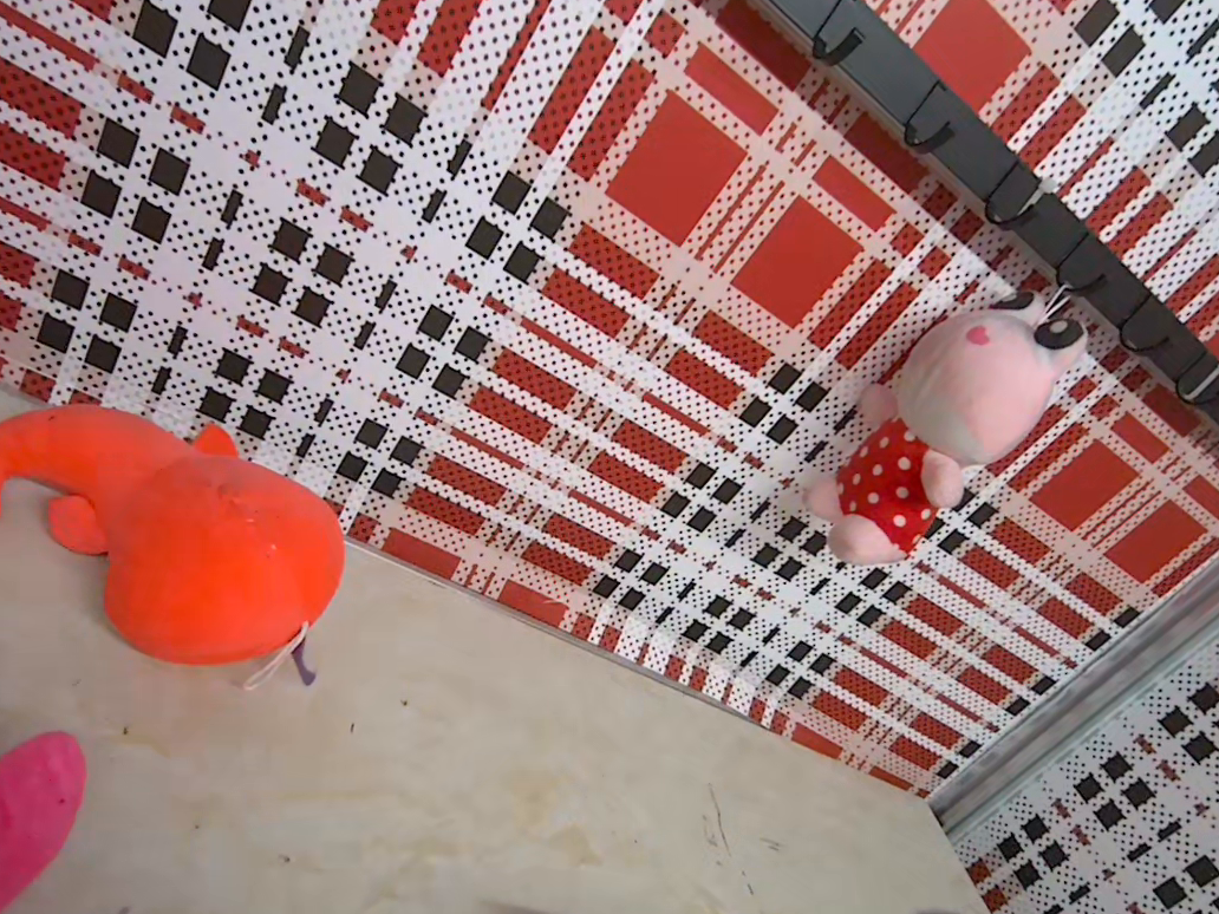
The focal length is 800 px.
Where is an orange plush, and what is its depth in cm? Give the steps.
Pixel: (223, 544)
Edge pixels: (7, 420), (308, 629)
Apparent size = √((308 − 7)² + (629 − 420)²) = 366 px
Actual size ≈ 20.1 cm
Depth = focal length × actual size ÷ apparent size = 800 × 20.1 ÷ 366 = 43.9 cm
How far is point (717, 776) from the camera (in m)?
0.674
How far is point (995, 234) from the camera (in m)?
0.573
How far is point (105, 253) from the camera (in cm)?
52.3
